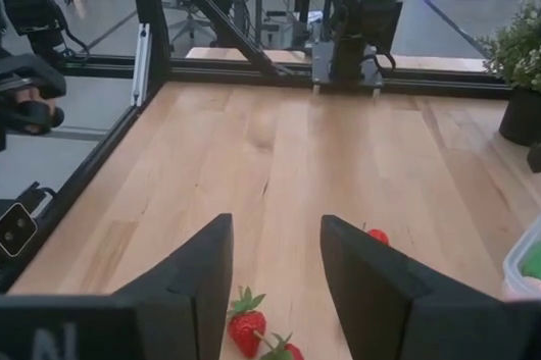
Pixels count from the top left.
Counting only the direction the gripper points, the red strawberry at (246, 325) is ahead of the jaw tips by 4 in.
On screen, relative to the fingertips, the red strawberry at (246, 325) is lower.
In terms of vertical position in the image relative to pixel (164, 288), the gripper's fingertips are further up.
